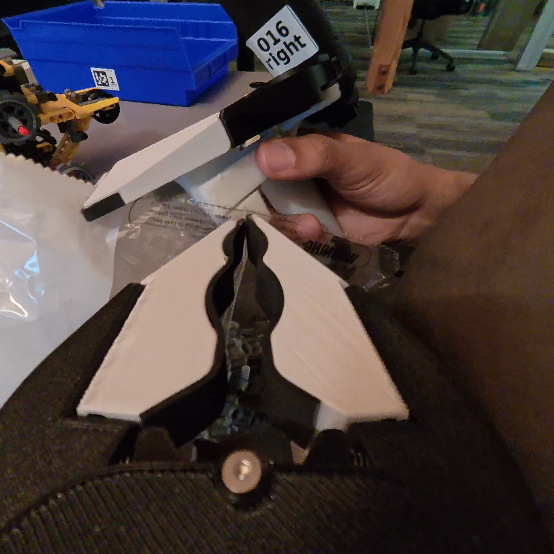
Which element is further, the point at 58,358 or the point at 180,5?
the point at 180,5

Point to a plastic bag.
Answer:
(33,279)

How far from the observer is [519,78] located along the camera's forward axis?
9.901 feet

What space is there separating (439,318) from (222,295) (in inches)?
4.77

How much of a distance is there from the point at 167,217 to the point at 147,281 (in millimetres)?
57

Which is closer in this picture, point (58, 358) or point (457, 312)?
point (58, 358)

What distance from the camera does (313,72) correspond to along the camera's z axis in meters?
0.152

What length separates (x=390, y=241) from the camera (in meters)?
0.224

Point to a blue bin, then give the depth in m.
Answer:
[126, 49], 0.435 m

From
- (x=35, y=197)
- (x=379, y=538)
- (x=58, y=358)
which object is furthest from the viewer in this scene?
(x=35, y=197)

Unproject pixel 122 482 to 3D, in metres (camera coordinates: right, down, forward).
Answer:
(-0.023, 0.030, 0.051)

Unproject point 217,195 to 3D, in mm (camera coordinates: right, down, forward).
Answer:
(-29, -39, 153)

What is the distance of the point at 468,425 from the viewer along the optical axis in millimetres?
68

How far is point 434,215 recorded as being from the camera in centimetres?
21.5

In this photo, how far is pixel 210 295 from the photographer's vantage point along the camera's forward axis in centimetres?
9.1

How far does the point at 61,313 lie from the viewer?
0.124 meters

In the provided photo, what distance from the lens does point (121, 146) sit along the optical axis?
39.5 centimetres

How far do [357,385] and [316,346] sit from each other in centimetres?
1.2

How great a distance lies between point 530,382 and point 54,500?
13.9 cm
